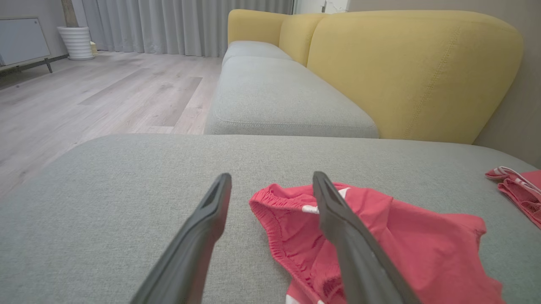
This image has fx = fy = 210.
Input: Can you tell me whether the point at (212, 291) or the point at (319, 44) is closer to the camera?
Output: the point at (212, 291)
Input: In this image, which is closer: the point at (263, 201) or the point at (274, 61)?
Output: the point at (263, 201)
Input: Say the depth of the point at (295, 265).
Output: roughly 19.3 cm
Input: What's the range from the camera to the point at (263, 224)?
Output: roughly 21.0 cm
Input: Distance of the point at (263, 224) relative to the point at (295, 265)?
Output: roughly 4.9 cm
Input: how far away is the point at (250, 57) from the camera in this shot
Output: roughly 133.5 cm
